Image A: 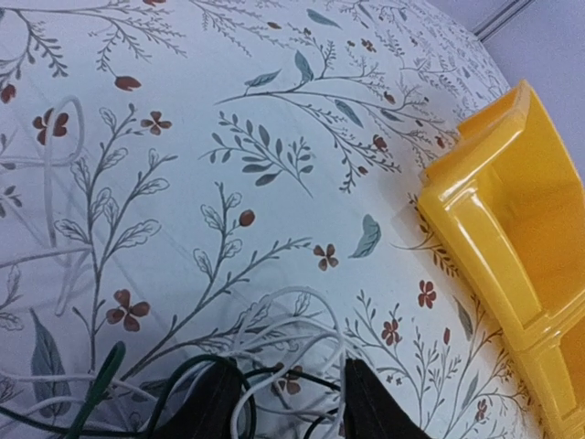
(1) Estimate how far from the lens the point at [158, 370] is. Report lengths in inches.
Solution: 3.5 inches
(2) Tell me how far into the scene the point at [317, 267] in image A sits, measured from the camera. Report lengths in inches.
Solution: 5.1 inches
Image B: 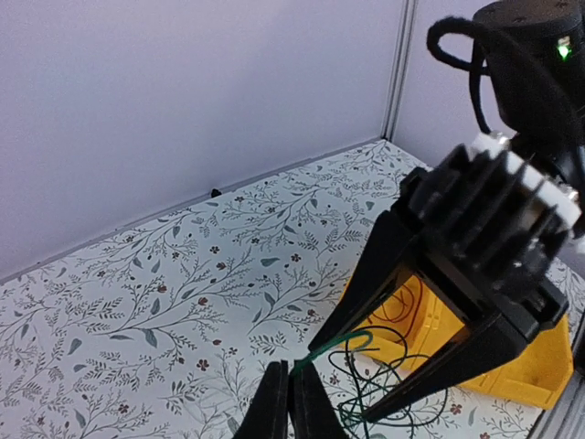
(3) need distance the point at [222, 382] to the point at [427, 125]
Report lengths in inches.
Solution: 31.4 inches
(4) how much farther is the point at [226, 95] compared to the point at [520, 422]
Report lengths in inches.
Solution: 11.1 inches
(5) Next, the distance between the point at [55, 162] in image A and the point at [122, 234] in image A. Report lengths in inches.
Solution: 1.6 inches
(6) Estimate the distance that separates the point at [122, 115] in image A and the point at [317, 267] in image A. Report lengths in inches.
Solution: 4.1 inches
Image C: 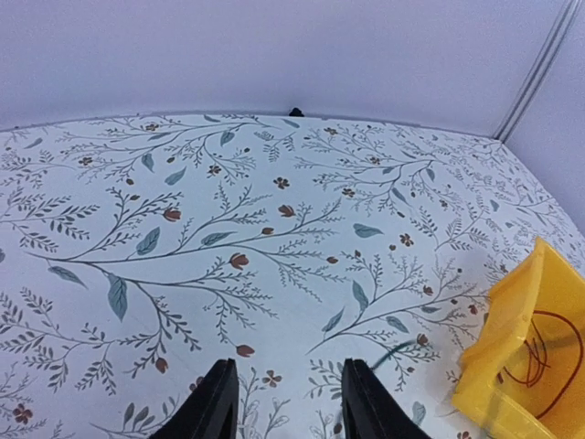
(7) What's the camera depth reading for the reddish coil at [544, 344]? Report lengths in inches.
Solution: 9.4 inches
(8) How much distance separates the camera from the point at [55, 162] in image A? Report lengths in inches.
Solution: 3.7 inches
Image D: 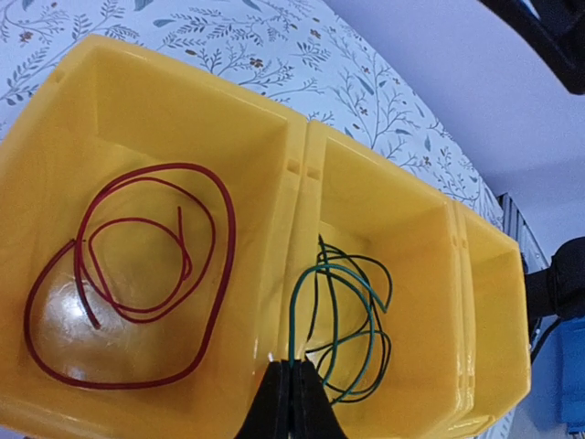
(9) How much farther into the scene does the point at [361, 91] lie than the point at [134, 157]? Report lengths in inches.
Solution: 6.5 inches
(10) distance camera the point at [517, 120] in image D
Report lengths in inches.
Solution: 14.9 inches
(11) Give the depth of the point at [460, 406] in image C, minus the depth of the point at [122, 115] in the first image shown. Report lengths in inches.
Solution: 2.2 inches
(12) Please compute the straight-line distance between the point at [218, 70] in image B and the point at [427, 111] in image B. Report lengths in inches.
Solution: 22.7 inches
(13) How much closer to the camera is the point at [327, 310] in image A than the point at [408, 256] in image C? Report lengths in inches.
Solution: 6.5 inches
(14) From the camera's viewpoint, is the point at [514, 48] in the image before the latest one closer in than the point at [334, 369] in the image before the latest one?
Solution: no
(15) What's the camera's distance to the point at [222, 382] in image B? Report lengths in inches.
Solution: 14.1 inches
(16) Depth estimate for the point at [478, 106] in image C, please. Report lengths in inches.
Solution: 22.4 inches
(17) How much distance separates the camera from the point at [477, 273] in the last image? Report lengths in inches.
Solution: 10.3 inches
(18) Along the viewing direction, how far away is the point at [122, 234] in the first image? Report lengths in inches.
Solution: 3.9 inches
